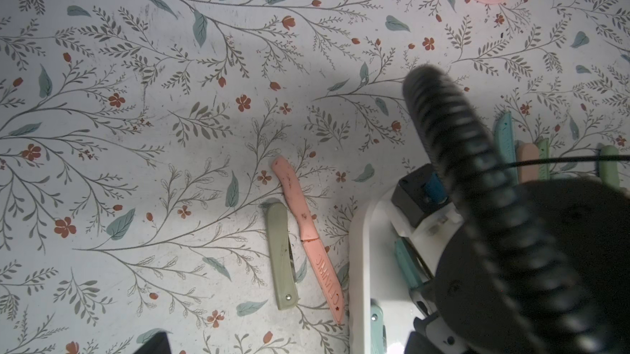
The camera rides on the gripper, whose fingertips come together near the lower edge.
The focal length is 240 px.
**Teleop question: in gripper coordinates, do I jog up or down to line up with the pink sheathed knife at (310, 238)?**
down

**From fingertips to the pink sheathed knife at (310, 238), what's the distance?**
0.156 m

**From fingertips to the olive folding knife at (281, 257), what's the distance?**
0.145 m

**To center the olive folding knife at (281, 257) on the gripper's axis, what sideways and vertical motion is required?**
left: 0.005 m; down: 0.062 m

